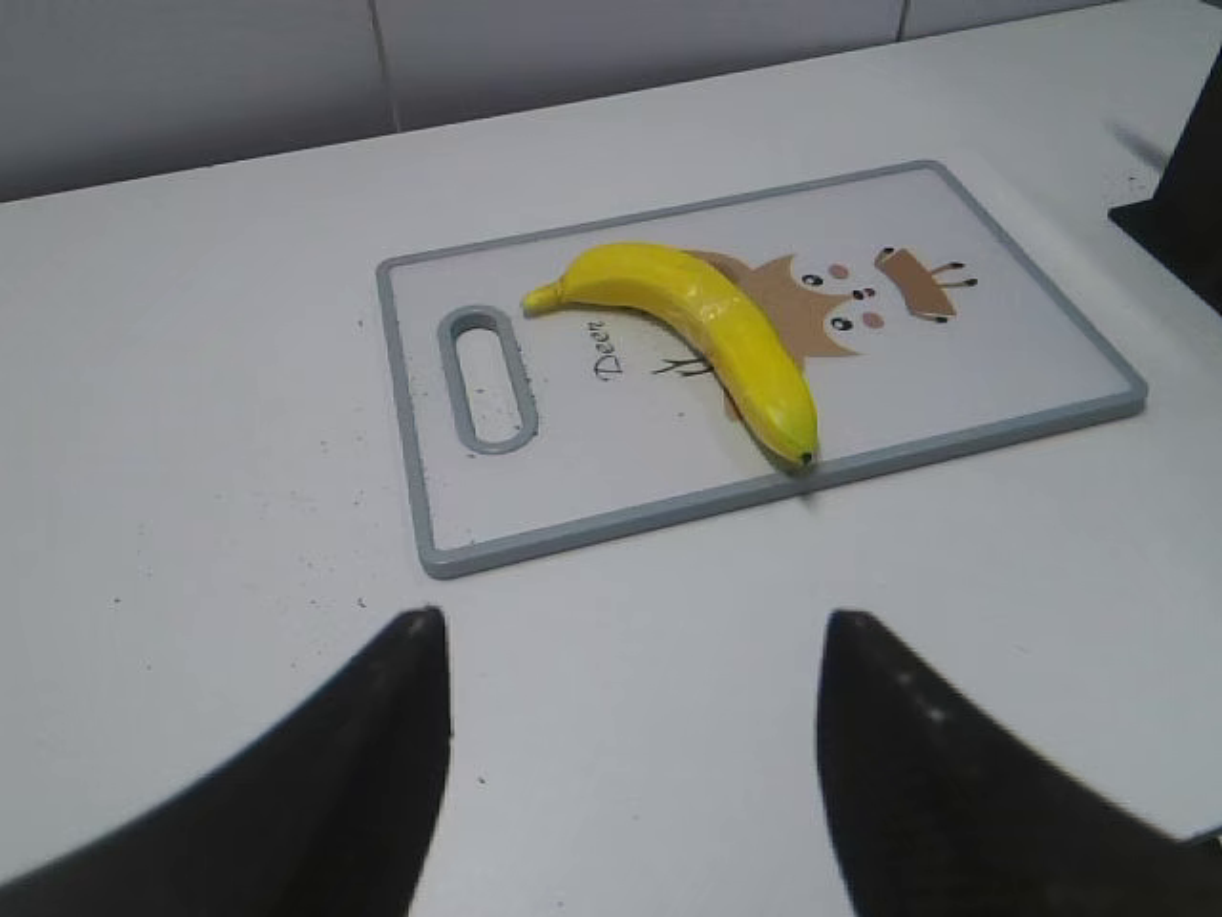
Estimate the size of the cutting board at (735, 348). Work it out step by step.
Actual size ≈ 35.8 cm
Edges: (400, 423), (1046, 279)
Size in the image = sqrt((1046 - 400)^2 + (423 - 279)^2) = 662 px
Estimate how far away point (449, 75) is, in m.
0.67
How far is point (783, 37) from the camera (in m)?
0.72
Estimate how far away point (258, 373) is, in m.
0.49
